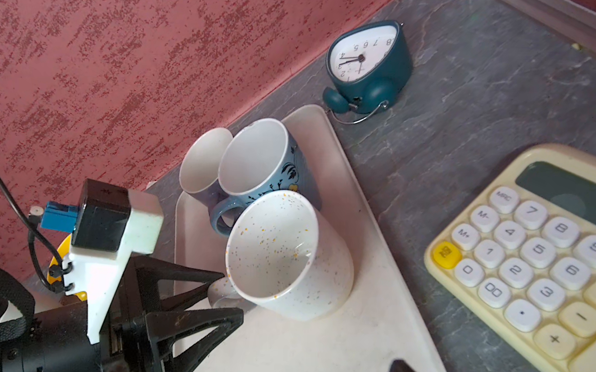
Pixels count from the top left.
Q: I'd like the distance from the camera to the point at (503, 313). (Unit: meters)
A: 0.219 m.
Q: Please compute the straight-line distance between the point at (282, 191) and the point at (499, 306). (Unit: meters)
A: 0.169 m.
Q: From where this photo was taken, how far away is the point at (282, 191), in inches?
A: 10.1 in.
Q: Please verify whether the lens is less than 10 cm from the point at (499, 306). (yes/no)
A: No.
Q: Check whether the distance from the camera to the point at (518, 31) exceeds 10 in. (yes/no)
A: Yes.
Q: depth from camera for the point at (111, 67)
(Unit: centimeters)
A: 43.4 cm.
